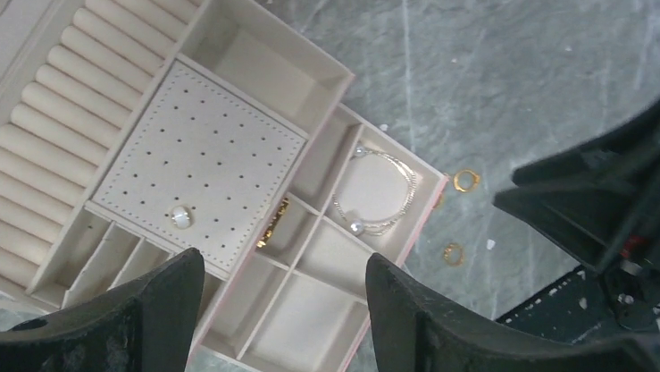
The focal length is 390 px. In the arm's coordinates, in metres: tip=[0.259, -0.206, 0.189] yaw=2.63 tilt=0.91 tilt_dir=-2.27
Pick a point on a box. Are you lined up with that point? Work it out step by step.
Box: pixel (12, 175)
Where the gripper would land if lowered vertically: (254, 238)
Error right in the image: about -0.143 m
Error up in the image: about 0.037 m
Image right, in the arm's axes = (cos(yaw), sin(yaw)) = (cos(2.63), sin(2.63)) = (-0.872, 0.490)
Image up, in the arm's axes = (-sin(yaw), cos(yaw)) = (-0.490, -0.872)
Move = error right * image right + error up * image up = -0.143 * (-0.872, 0.490) + 0.037 * (-0.490, -0.872) = (0.107, -0.102) m
New position = tip + move = (0.259, -0.206) + (0.107, -0.102) = (0.366, -0.308) m
Length of the move = sqrt(0.107^2 + (-0.102)^2) = 0.148 m
Lined up (within 0.02 m)? 0.148 >= 0.02, so no
